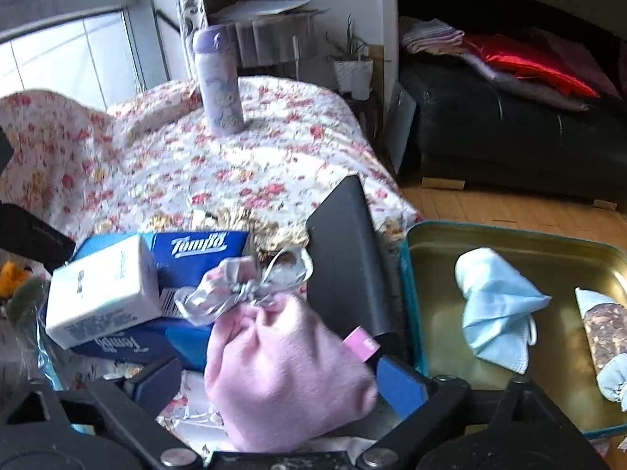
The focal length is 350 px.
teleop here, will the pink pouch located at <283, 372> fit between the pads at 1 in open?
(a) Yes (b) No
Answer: b
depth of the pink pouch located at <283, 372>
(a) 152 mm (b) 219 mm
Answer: a
